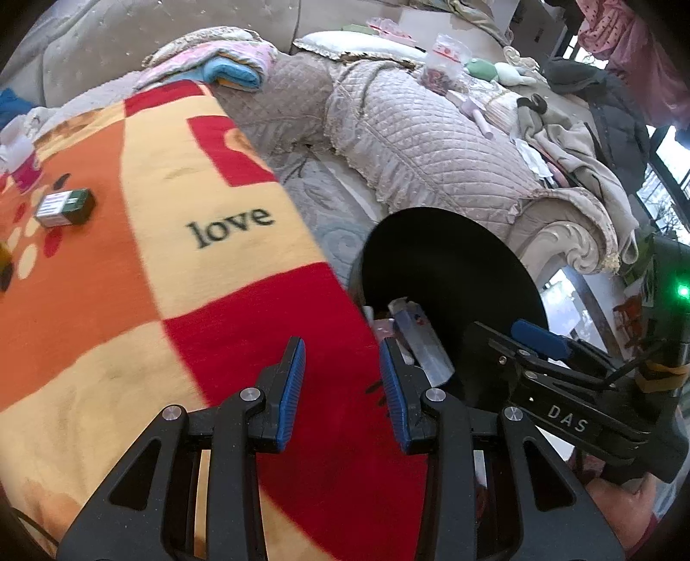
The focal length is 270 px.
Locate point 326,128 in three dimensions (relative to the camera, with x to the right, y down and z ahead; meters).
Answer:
(-0.061, -0.633, 0.966)

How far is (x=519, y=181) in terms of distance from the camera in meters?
0.542

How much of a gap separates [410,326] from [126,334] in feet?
1.000

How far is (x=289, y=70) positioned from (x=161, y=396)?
3.505ft

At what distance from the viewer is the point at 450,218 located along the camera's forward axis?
25.2 centimetres

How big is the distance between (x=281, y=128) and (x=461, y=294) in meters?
0.946

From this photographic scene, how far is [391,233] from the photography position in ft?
0.781

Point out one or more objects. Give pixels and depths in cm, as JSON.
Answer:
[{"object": "blanket", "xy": [242, 328], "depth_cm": 12.8}, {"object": "pale patterned rug", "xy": [332, 216], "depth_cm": 88.7}, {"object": "bin", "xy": [431, 242], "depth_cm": 27.3}, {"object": "quilted beige sofa", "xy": [423, 143], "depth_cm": 65.3}]

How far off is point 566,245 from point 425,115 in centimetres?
53.0

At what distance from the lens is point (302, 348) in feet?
0.375

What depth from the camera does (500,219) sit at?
538 mm

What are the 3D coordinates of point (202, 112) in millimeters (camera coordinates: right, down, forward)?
(-170, -207, 244)

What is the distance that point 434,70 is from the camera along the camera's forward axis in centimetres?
76.1

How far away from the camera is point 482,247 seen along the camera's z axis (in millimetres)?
260

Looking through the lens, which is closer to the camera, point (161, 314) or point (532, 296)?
point (161, 314)

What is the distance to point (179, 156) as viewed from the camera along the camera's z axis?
186 millimetres

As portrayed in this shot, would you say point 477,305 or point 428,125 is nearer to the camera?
point 477,305

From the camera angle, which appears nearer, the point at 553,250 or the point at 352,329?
the point at 352,329
